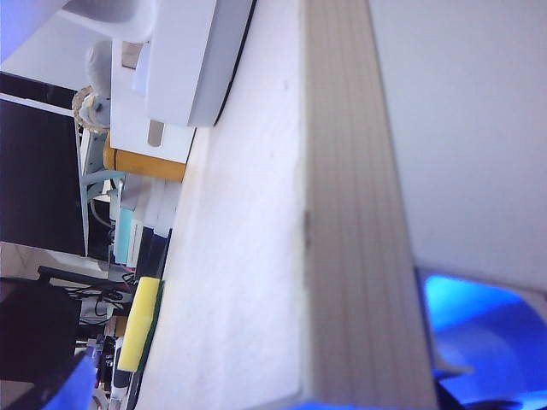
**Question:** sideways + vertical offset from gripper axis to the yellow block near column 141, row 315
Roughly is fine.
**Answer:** 16 centimeters left and 27 centimeters down.

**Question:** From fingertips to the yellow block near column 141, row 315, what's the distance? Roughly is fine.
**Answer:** 41 centimeters.

